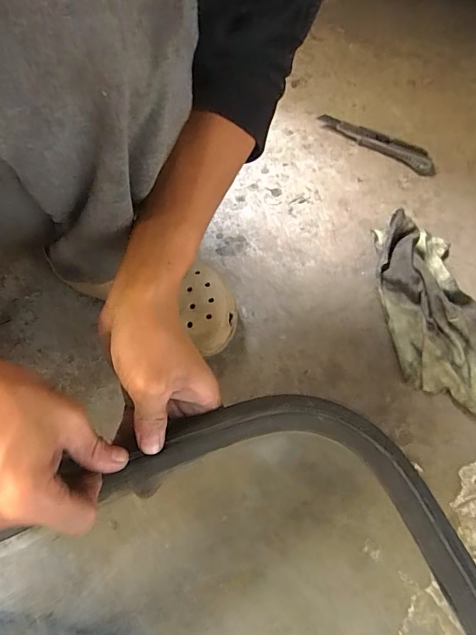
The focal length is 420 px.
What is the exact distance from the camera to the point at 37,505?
18.5 cm

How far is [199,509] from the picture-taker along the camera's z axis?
407mm

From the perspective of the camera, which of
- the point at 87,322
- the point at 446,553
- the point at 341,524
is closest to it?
the point at 446,553

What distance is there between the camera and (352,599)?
0.381 metres

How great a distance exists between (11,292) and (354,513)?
0.475 metres

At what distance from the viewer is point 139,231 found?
27.3cm

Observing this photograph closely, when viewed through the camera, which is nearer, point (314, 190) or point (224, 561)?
point (224, 561)

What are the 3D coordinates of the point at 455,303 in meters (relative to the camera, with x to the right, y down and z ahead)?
(0.256, -0.014, 0.521)

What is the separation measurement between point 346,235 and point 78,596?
527 millimetres

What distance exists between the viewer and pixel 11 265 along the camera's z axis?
0.532m

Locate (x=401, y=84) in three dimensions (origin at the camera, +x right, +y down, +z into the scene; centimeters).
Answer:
(27.6, -39.3, 77.6)

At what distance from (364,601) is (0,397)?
0.379 m

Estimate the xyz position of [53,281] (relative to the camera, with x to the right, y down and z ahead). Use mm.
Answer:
(-239, -45, 526)

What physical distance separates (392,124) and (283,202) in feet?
0.847

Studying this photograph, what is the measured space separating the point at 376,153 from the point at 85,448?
0.626 metres

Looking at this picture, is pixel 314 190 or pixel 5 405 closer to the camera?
pixel 5 405

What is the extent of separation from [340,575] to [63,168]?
0.414 metres

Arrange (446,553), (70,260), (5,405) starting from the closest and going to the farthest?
(5,405) < (446,553) < (70,260)

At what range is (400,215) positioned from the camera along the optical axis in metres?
0.551

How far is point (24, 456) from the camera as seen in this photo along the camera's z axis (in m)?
0.188

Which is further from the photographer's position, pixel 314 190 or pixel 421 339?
pixel 314 190

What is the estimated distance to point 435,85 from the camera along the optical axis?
2.570 ft

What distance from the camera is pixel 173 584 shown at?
373 millimetres
